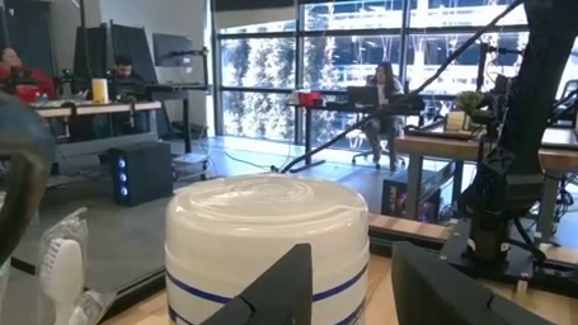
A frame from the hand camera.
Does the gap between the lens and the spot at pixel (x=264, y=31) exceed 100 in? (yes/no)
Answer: yes
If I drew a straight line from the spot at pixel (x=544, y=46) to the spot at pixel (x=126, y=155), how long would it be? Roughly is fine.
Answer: roughly 342 cm
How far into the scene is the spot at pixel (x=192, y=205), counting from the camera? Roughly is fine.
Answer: roughly 20 cm
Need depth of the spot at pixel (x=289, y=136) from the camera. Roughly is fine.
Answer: roughly 532 cm
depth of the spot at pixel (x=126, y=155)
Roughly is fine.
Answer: roughly 347 cm
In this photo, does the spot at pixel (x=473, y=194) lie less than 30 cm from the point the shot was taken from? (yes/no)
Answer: no
